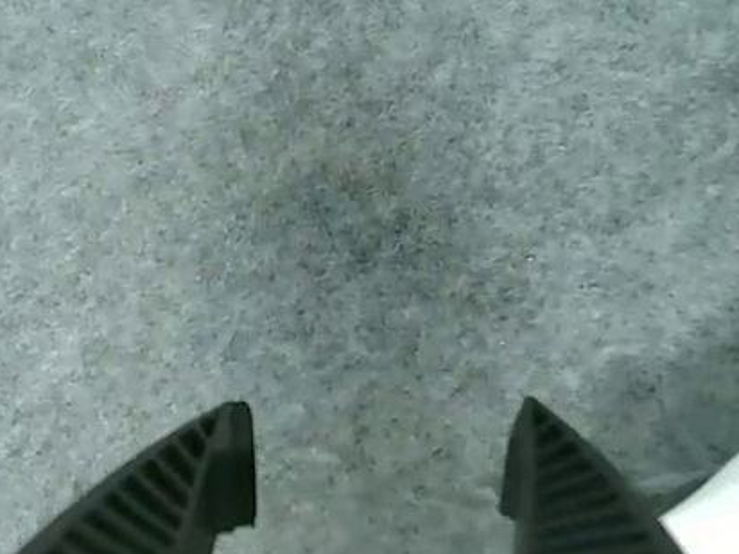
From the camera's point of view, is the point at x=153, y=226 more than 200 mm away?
Yes.

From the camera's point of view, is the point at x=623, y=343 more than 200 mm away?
Yes.

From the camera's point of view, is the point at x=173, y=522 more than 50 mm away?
Yes.

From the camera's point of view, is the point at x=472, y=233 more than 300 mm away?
No.

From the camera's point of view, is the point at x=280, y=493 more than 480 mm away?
No.

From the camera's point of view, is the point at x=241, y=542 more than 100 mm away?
Yes.

